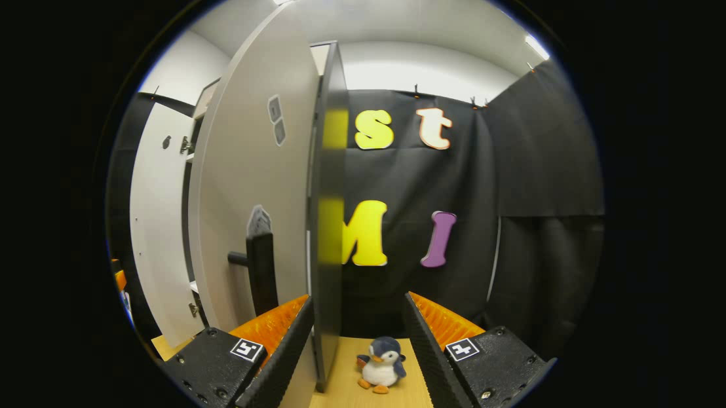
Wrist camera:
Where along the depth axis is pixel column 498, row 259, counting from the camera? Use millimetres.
about 708 mm

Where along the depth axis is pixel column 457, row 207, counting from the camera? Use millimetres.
about 747 mm

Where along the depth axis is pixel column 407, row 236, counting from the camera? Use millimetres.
about 747 mm

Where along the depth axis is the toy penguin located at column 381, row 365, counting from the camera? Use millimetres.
about 345 mm

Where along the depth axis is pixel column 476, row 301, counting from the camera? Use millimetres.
about 704 mm

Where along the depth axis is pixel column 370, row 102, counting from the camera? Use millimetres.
about 795 mm

